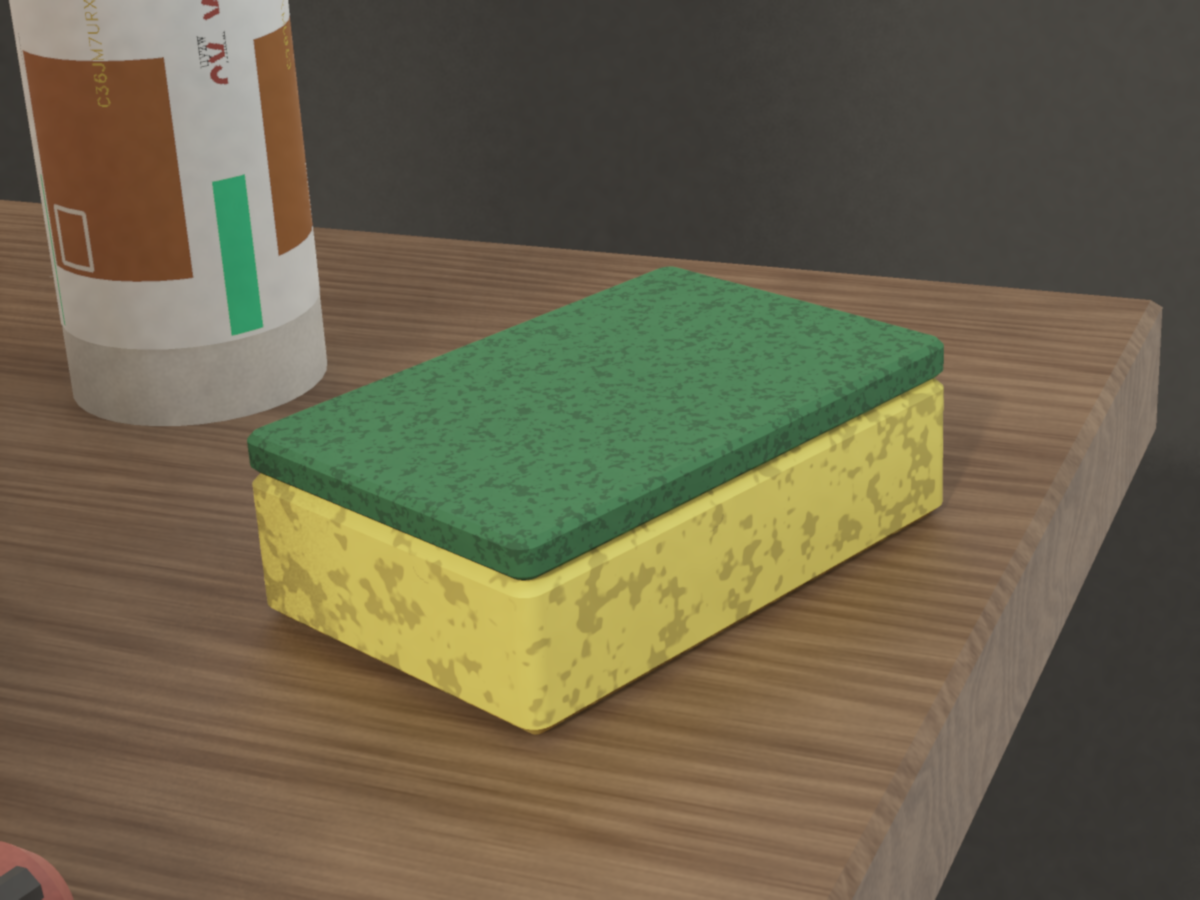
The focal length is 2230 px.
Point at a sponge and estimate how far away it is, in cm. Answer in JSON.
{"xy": [597, 487], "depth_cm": 30.1}
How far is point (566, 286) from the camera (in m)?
0.463
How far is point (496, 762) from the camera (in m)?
0.294
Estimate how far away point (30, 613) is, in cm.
34.1
